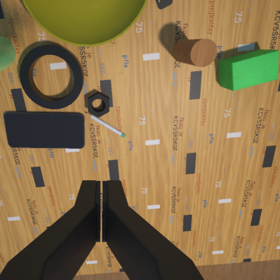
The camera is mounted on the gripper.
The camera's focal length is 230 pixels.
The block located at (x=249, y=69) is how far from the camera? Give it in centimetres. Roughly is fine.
The estimated depth of the block located at (x=249, y=69) from the camera is 39 centimetres.

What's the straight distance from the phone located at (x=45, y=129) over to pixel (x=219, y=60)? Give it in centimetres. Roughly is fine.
From the phone located at (x=45, y=129) to pixel (x=219, y=60) it is 34 centimetres.

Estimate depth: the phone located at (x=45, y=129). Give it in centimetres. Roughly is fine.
Seen from the camera, the phone located at (x=45, y=129) lies at a depth of 41 centimetres.

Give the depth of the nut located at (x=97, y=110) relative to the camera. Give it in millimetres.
The distance between the lens and the nut located at (x=97, y=110) is 406 millimetres.

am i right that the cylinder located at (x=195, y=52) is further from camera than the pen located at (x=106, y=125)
No

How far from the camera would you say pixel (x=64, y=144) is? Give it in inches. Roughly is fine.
The camera sees pixel (x=64, y=144) at a depth of 17 inches.

